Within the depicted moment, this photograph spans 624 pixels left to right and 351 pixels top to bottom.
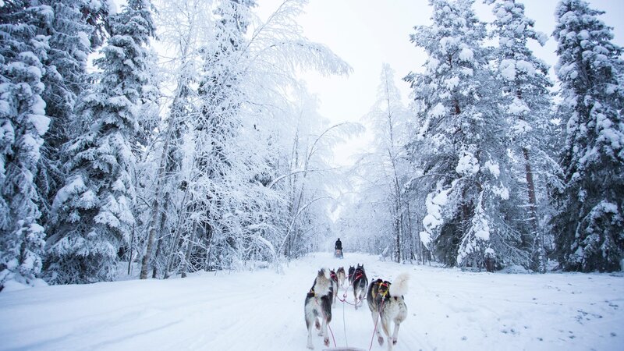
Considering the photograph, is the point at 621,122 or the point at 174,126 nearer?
the point at 174,126

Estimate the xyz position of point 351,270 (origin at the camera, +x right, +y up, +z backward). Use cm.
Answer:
(162, -391, -1011)

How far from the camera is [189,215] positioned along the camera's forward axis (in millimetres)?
8477

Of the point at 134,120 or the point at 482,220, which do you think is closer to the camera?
the point at 134,120

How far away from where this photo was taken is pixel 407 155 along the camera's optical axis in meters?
16.8

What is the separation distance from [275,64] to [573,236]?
1507 cm

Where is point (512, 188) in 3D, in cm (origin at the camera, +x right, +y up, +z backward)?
(1133, -73, -1383)

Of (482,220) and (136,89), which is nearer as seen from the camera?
(136,89)

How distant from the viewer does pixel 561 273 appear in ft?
35.4

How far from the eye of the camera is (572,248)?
442 inches

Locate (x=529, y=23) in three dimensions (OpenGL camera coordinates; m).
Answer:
(12.62, 8.81, -14.24)

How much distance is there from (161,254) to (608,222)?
18.5 meters

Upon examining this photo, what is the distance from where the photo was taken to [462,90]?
12102 mm

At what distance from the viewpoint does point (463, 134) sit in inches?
493

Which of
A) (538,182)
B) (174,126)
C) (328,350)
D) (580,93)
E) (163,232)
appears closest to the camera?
(328,350)

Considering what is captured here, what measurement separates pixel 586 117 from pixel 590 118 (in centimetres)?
35

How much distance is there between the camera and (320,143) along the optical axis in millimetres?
19453

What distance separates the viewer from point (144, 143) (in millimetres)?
11414

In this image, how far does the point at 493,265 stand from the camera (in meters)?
12.1

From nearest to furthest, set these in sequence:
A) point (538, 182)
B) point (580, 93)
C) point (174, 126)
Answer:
point (174, 126), point (580, 93), point (538, 182)

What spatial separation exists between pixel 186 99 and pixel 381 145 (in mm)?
16096

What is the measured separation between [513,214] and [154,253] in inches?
712

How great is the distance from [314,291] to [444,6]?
16105 millimetres
